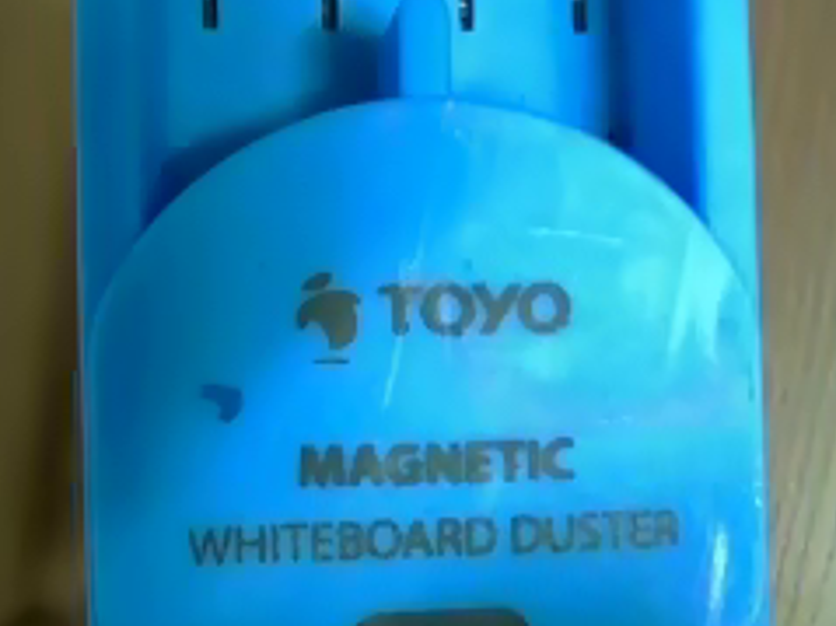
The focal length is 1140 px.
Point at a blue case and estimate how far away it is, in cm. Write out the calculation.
Location: (431, 568)
Edges: (86, 337), (757, 321)
Size in pixels = √((757 - 86)² + (337 - 321)²) = 671 px
Physical size ≈ 4.7 cm
Depth = focal length × physical size / size in pixels = 1140 × 4.7 / 671 = 8.0 cm
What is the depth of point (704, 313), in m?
0.081
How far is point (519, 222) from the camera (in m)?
0.080
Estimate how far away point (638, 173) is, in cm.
8.1
